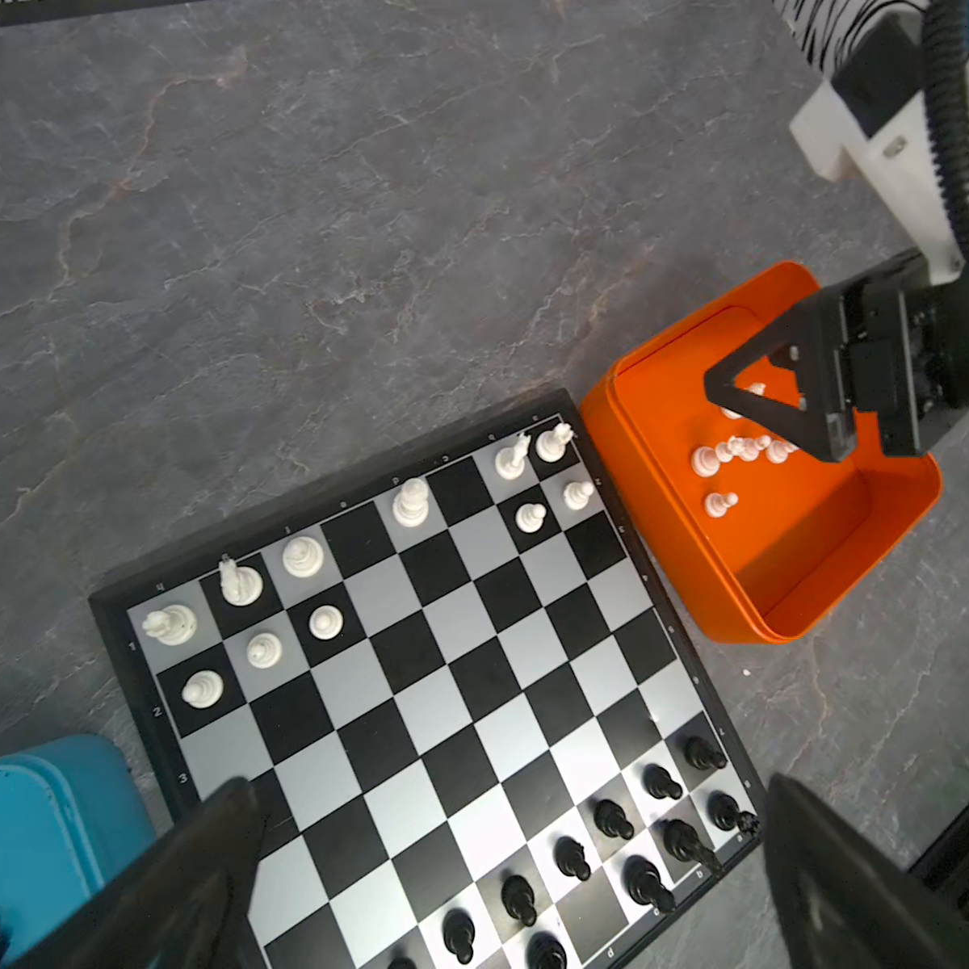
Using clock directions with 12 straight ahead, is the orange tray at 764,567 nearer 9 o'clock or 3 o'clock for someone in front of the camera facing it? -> 9 o'clock
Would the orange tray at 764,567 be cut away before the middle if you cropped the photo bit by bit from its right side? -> yes
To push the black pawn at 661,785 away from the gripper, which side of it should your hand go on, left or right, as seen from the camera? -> left
